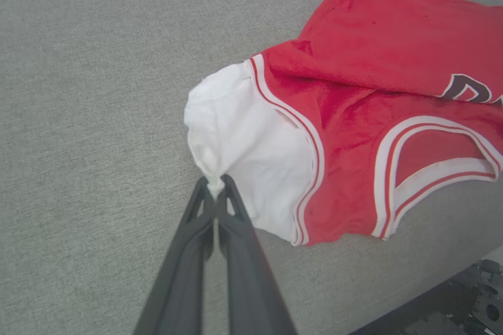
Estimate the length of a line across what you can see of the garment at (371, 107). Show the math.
Real span ≈ 20.6 cm
Opposite edges: (310, 18), (430, 192)
Span in the image = √((430 - 310)² + (192 - 18)²) = 211 px
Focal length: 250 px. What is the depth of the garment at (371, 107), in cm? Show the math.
Depth = focal length · real span / span in the image = 250 · 20.6 / 211 = 24.4 cm
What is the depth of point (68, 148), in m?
0.20
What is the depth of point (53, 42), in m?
0.24
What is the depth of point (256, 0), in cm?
27.6
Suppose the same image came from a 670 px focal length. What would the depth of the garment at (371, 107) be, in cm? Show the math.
Depth = focal length · real span / span in the image = 670 · 20.6 / 211 = 65.4 cm
